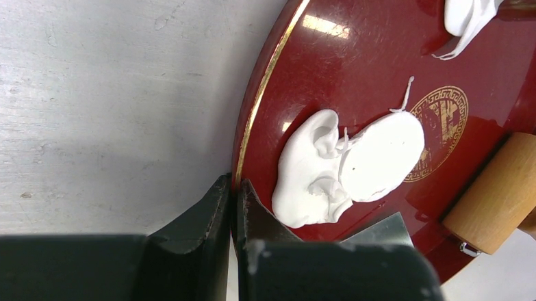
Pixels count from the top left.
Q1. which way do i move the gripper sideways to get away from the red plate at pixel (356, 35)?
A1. Left

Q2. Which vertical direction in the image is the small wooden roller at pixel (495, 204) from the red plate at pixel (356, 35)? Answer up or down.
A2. Down

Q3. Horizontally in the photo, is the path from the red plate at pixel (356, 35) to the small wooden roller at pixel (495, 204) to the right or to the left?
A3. Right

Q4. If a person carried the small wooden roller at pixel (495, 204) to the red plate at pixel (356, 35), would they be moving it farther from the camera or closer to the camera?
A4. Closer

